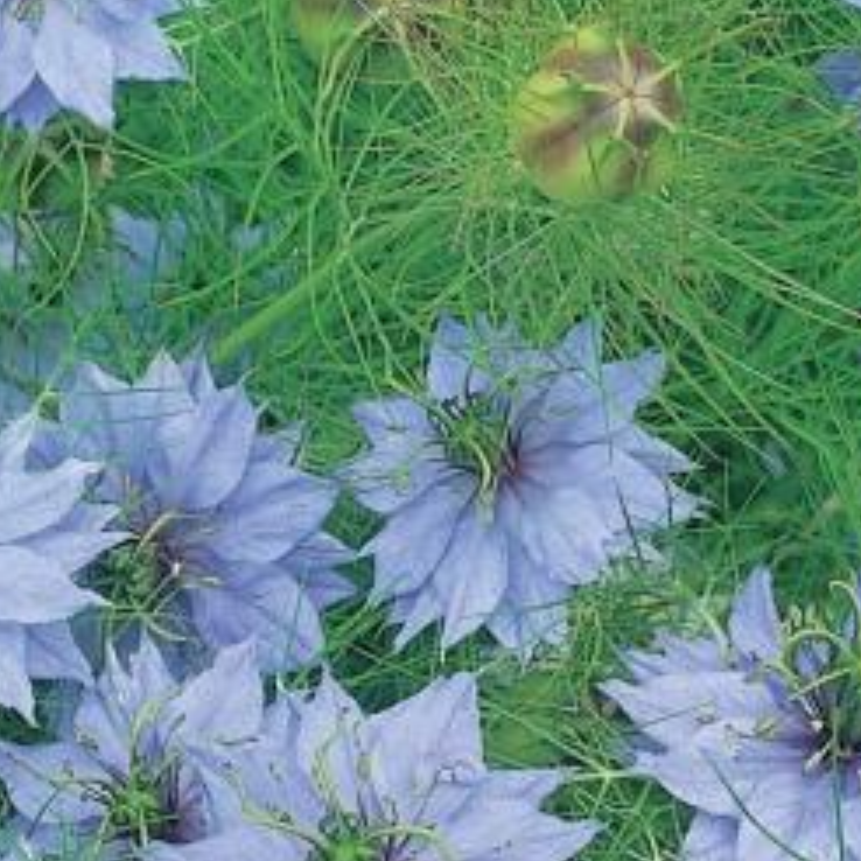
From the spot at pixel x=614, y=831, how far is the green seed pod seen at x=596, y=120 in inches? 3.0 in
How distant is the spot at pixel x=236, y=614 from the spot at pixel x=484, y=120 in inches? 2.4 in
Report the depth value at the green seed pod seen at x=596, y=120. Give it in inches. 17.0 in
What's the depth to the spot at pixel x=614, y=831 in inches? 18.1 in
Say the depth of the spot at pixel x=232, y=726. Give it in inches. 16.7 in
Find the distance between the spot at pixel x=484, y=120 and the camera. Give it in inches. 18.4 in
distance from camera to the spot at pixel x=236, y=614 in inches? 17.6 in
